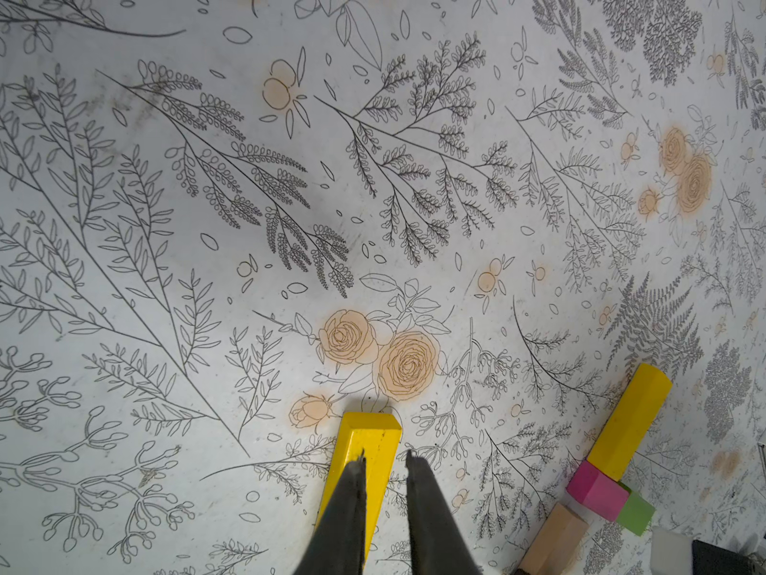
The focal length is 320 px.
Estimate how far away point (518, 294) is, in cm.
20.3
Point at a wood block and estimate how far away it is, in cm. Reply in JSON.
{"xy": [555, 544], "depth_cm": 25.9}
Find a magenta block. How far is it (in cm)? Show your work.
Location: (593, 489)
Edges: (587, 507), (608, 477)
Apparent size = √((608 − 587)² + (507 − 477)²) = 37 px
True size ≈ 2.9 cm
Depth = focal length × true size ÷ apparent size = 320 × 2.9 ÷ 37 = 25.1 cm
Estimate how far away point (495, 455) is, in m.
0.226
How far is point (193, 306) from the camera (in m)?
0.134
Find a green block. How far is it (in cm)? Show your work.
Location: (635, 516)
Edges: (620, 524), (639, 494)
Apparent size = √((639 − 620)² + (524 − 494)²) = 36 px
True size ≈ 3.1 cm
Depth = focal length × true size ÷ apparent size = 320 × 3.1 ÷ 36 = 27.6 cm
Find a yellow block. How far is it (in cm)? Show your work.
Location: (632, 418)
Edges: (601, 471), (659, 370)
Apparent size = √((659 − 601)² + (471 − 370)²) = 116 px
True size ≈ 9.0 cm
Depth = focal length × true size ÷ apparent size = 320 × 9.0 ÷ 116 = 24.8 cm
